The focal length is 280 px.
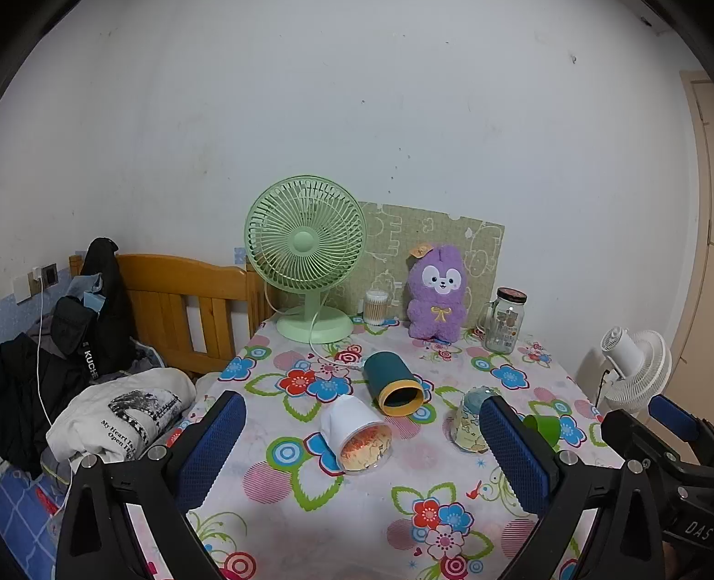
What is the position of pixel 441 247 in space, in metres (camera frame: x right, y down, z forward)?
(0.200, -0.103, 0.650)

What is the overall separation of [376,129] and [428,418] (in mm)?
617

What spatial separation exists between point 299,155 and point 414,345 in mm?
520

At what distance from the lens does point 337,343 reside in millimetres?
579

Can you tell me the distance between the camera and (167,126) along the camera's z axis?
59.1 cm

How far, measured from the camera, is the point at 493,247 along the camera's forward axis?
658 millimetres

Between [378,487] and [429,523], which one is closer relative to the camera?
[429,523]

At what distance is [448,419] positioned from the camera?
37.2 centimetres

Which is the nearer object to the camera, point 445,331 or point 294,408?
point 294,408

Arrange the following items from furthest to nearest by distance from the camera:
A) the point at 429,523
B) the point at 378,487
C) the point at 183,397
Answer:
the point at 183,397 → the point at 378,487 → the point at 429,523

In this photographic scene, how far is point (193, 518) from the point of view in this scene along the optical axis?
17.5 cm

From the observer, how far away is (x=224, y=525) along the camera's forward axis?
0.180 meters

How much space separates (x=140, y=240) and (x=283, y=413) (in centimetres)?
75.8

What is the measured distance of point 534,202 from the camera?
24.14 inches

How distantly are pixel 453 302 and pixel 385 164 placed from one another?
1.169ft

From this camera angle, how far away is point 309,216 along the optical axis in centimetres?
46.3

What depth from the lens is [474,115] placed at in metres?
0.563

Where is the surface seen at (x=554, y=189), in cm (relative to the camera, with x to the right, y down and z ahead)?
(53.2, -28.7, 59.4)

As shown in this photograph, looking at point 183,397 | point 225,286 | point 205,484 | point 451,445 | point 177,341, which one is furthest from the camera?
point 177,341

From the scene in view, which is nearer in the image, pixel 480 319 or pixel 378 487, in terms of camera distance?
pixel 378 487

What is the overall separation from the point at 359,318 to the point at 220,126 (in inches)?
25.46

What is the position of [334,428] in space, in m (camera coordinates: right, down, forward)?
(-0.025, 0.150, 0.281)

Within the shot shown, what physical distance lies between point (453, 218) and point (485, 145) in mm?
217
